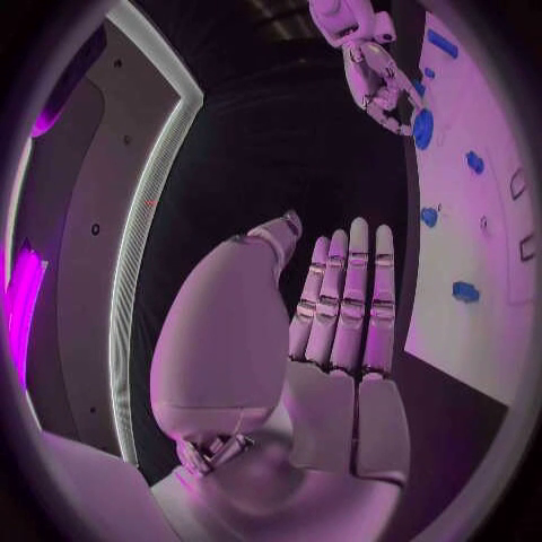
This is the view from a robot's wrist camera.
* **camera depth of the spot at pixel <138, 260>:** 42.0 inches
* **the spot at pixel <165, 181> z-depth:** 43.5 inches
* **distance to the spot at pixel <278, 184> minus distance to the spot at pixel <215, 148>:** -9.9 inches
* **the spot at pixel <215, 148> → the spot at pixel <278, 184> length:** 23.2 inches
